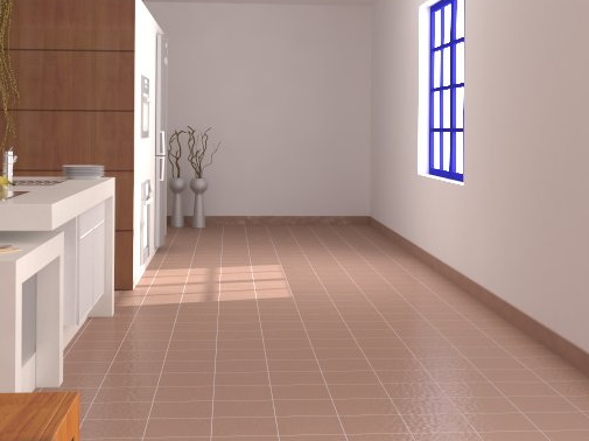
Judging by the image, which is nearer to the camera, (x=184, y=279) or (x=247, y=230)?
(x=184, y=279)

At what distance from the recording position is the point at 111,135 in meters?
6.92

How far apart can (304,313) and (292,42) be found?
19.7 ft

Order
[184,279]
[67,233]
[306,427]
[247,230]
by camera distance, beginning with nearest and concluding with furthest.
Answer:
[306,427] < [67,233] < [184,279] < [247,230]

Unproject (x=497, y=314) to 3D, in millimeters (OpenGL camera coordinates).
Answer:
(1203, -553, -6168)

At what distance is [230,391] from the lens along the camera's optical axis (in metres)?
4.37

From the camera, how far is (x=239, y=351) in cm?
513

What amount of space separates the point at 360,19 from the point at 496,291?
6036 mm

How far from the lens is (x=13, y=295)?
11.4 ft

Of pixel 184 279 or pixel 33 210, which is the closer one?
pixel 33 210

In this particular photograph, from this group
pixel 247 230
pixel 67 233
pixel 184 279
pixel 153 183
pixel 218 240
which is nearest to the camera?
pixel 67 233

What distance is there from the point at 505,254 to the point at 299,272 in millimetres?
2229

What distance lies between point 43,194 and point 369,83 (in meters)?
7.58

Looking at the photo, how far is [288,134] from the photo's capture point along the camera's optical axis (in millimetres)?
11701

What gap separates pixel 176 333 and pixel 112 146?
183 centimetres

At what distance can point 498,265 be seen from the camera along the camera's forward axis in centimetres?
620

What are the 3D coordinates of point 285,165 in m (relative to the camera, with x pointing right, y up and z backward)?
(-0.11, 0.63, -11.72)

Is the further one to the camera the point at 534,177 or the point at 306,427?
the point at 534,177

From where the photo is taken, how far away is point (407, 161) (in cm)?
932

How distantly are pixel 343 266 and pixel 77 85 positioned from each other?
262cm

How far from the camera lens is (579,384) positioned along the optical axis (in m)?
4.50

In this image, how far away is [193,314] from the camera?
6.13m

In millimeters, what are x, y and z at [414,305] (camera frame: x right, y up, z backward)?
(748, -522, -6479)
